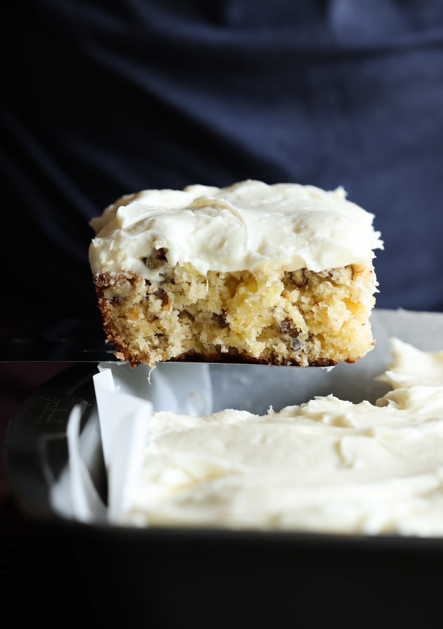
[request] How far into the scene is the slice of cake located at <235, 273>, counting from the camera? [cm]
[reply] 21 centimeters
